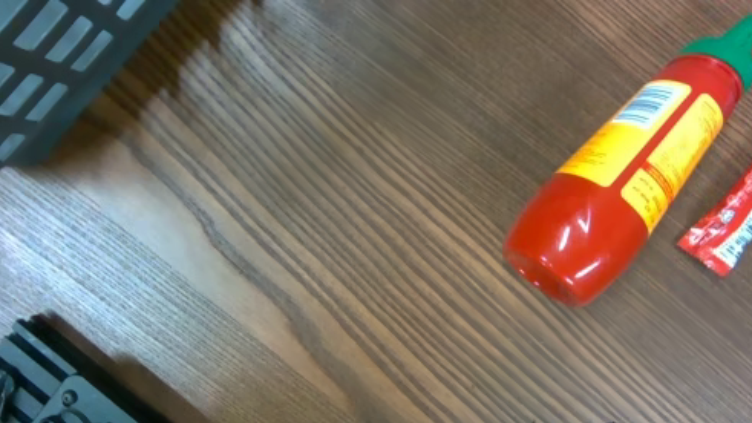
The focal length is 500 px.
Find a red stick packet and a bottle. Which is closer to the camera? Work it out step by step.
Red stick packet: pixel (717, 239), depth ≈ 28.9 cm
Bottle: pixel (585, 224), depth ≈ 25.1 cm
Depths: 25.1 < 28.9
Answer: bottle
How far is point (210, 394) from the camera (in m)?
0.328
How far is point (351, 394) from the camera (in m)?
0.322
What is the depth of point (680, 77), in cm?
25.7
